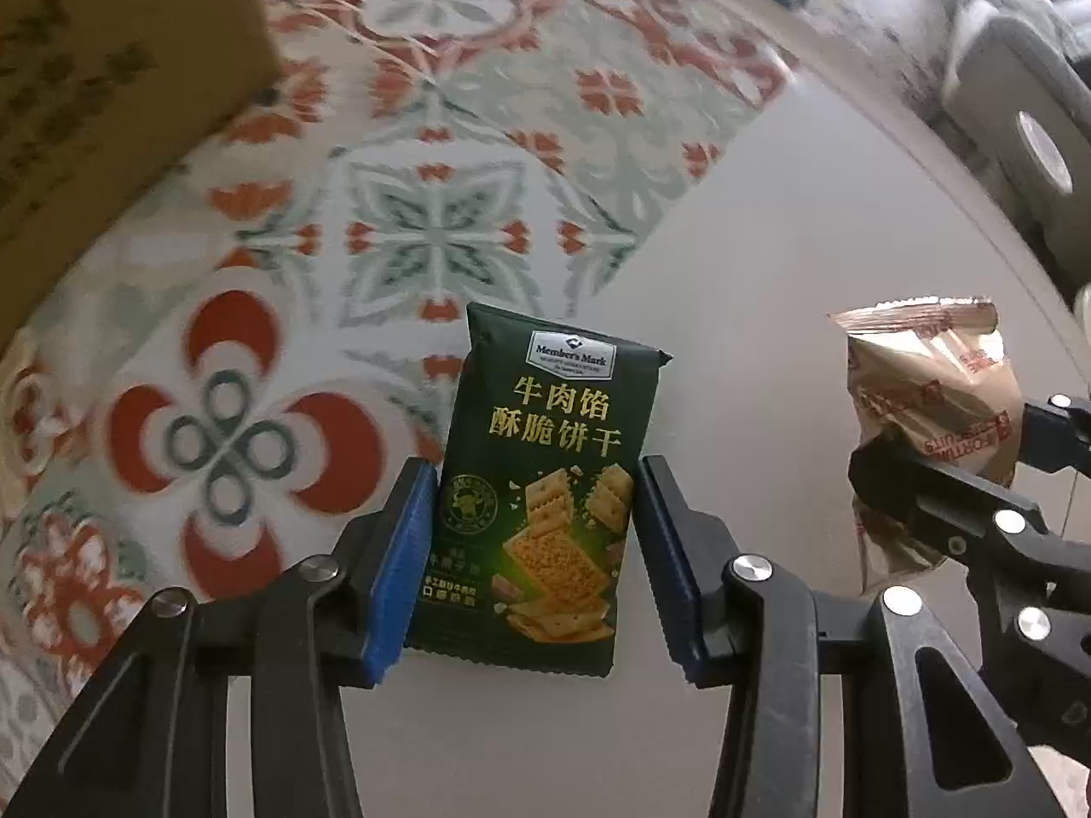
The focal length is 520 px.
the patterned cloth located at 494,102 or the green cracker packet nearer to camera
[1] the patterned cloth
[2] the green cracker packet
[2] the green cracker packet
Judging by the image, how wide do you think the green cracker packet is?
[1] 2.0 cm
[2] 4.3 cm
[2] 4.3 cm
